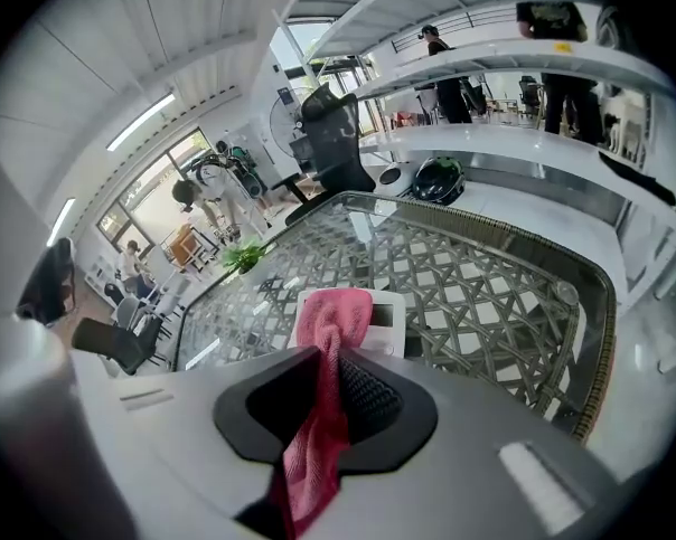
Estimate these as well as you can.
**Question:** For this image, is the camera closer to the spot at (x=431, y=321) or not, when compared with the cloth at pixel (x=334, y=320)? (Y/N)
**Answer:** N

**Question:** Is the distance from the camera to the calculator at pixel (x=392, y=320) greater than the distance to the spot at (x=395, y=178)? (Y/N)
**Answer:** N

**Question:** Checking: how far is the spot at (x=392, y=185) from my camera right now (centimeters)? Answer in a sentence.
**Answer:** Relative to the camera, the spot at (x=392, y=185) sits at a depth of 117.7 cm.

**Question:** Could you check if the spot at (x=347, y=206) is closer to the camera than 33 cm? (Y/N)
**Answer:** N

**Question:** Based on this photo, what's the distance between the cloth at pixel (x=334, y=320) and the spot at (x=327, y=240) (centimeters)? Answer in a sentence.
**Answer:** The actual distance between the cloth at pixel (x=334, y=320) and the spot at (x=327, y=240) is close to 27.0 cm.

